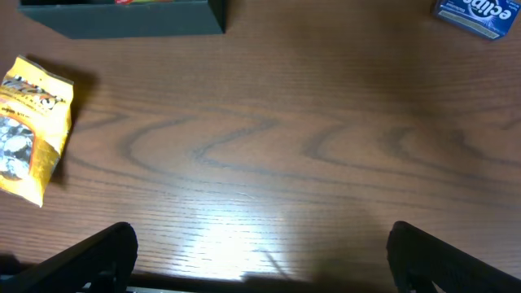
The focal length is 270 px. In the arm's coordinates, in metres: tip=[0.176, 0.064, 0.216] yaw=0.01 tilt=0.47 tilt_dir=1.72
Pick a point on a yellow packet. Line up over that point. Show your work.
Yellow packet: at (35, 90)
Going straight down, the gripper lands at: (273, 181)
Gap right in the picture ~ -0.282 m
Gap up in the picture ~ 0.108 m
Picture right, in the arm's axes = (cos(yaw), sin(yaw)) = (cos(0.01), sin(0.01)) = (1.000, 0.010)
Picture up, in the arm's axes = (-sin(yaw), cos(yaw)) = (-0.010, 1.000)
Move = gap right * picture right + gap up * picture up = -0.282 * (1.000, 0.010) + 0.108 * (-0.010, 1.000) = (-0.283, 0.105) m
New position = tip + move = (0.176, 0.064) + (-0.283, 0.105) = (-0.107, 0.169) m
Length of the move = sqrt((-0.283)**2 + 0.105**2) = 0.302 m
Lined up already (within 0.02 m)? 0.302 >= 0.02, so no
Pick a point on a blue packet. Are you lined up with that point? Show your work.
Blue packet: at (485, 16)
Going straight down, the gripper lands at: (273, 181)
Gap right in the picture ~ 0.230 m
Gap up in the picture ~ 0.182 m
Picture right, in the arm's axes = (cos(yaw), sin(yaw)) = (cos(0.01), sin(0.01)) = (1.000, 0.010)
Picture up, in the arm's axes = (-sin(yaw), cos(yaw)) = (-0.010, 1.000)
Move = gap right * picture right + gap up * picture up = 0.230 * (1.000, 0.010) + 0.182 * (-0.010, 1.000) = (0.228, 0.184) m
New position = tip + move = (0.176, 0.064) + (0.228, 0.184) = (0.404, 0.248) m
Length of the move = sqrt(0.228**2 + 0.184**2) = 0.293 m
Lined up (within 0.02 m)? 0.293 >= 0.02, so no
